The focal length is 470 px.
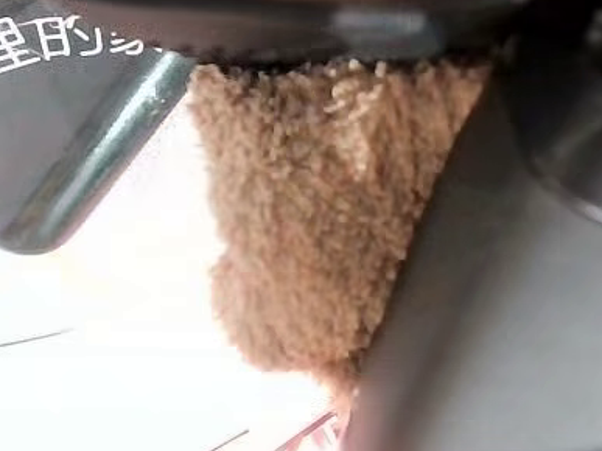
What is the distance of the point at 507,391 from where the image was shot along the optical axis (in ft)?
0.20

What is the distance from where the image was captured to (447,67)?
0.07 metres

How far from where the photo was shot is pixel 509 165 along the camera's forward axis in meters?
0.06

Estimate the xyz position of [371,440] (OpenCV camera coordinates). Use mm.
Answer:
(12, 36, 78)

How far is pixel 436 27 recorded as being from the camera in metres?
0.06

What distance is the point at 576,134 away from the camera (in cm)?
4.9

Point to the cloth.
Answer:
(307, 229)

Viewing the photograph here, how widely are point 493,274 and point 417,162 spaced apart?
24mm

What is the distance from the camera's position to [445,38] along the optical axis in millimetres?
61

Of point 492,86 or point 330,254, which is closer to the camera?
point 492,86

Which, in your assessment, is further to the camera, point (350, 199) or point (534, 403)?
point (350, 199)

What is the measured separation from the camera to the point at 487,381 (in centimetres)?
6.3

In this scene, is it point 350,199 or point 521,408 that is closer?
point 521,408

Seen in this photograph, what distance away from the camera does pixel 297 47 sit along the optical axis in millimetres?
66

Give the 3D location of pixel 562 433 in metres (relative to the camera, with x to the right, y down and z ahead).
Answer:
(0.035, 0.028, 0.059)

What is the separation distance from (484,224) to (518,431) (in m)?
0.03

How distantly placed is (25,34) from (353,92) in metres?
0.21
